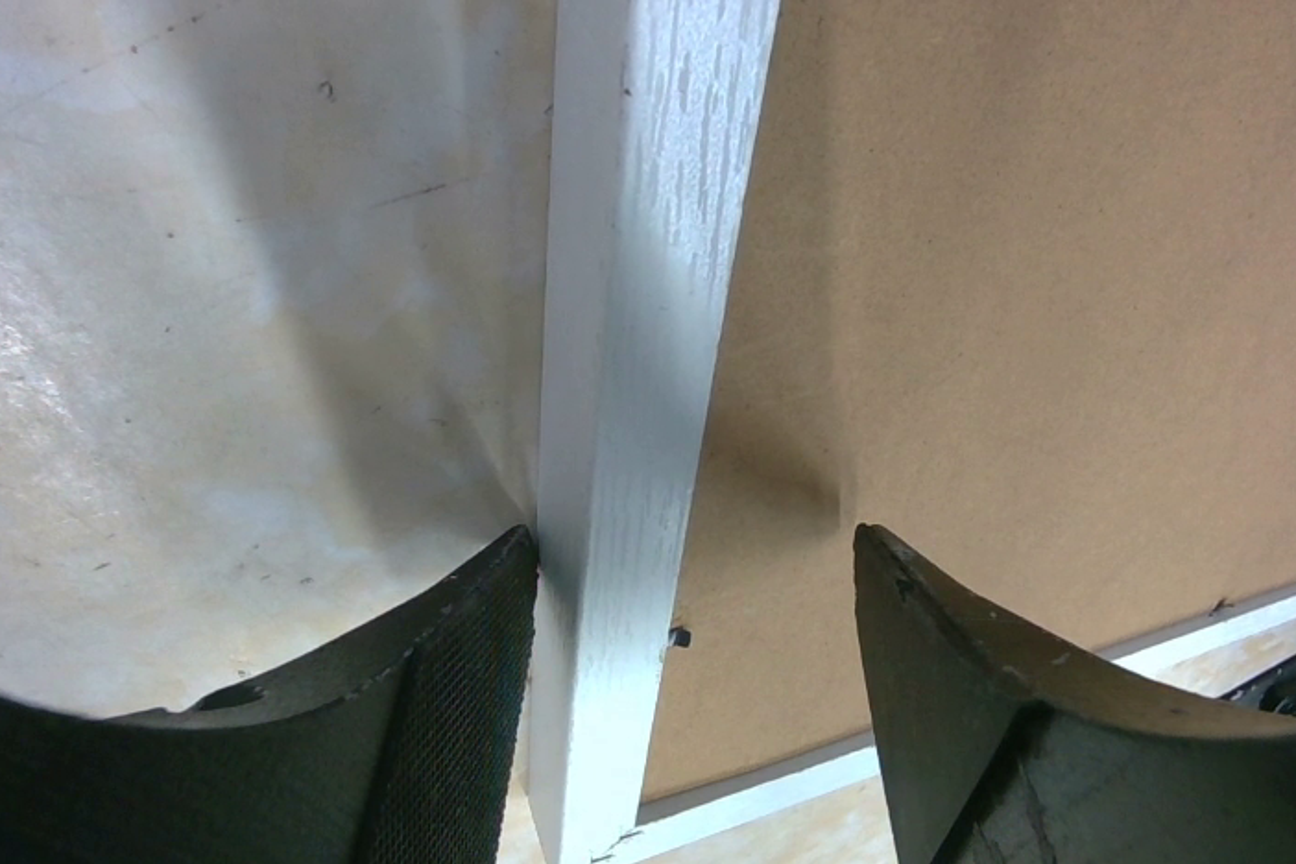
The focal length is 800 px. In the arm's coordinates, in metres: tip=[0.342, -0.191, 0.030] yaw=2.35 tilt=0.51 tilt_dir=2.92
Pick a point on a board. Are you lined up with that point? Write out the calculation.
Board: pixel (1084, 277)
Where the gripper would land: (698, 546)
Offset right in the picture: about 0.080 m
Offset up in the picture: about 0.040 m
Picture right, in the arm's axes = (cos(yaw), sin(yaw)) = (cos(2.35), sin(2.35)) = (-0.703, 0.711)
Picture up, in the arm's axes = (-sin(yaw), cos(yaw)) = (-0.711, -0.703)
Move = offset right * picture right + offset up * picture up = 0.080 * (-0.703, 0.711) + 0.040 * (-0.711, -0.703) = (-0.085, 0.029) m
Target = tip + move = (0.342, -0.191) + (-0.085, 0.029) = (0.257, -0.162) m
Length of the move = sqrt((-0.085)^2 + 0.029^2) = 0.090 m
Lined up (within 0.02 m)? 0.090 >= 0.02, so no
